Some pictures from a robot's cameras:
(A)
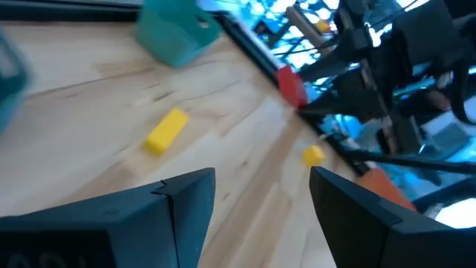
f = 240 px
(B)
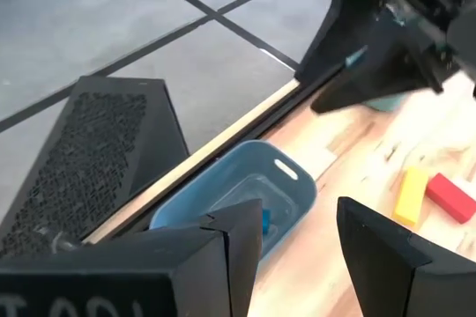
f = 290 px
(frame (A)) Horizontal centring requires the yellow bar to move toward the right.
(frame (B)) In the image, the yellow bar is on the right.
